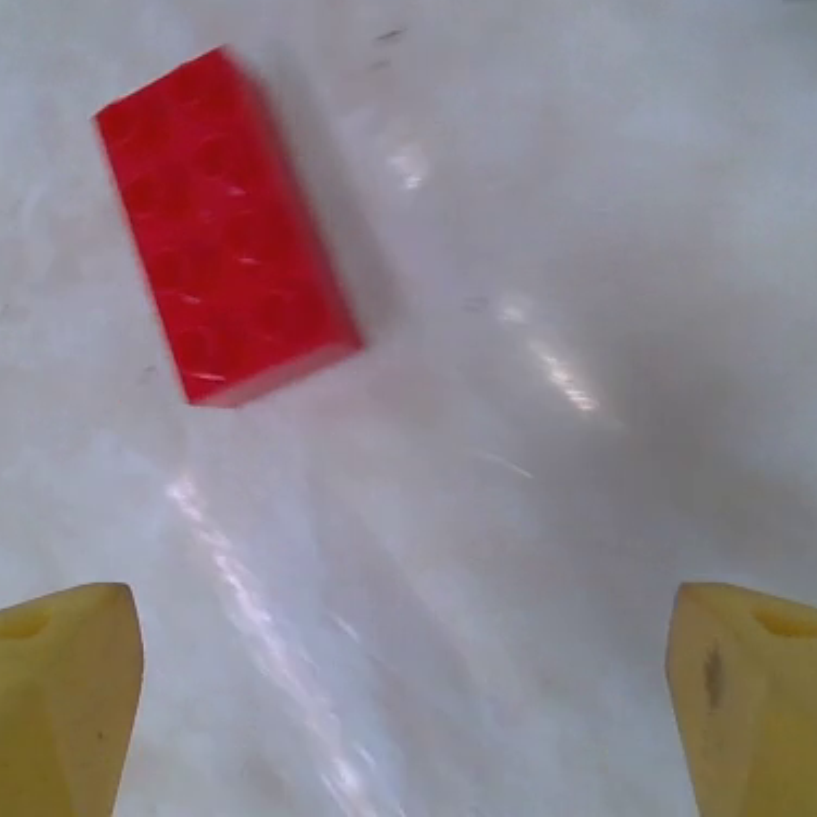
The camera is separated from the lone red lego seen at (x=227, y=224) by six inches.
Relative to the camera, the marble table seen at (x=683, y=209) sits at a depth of six inches.
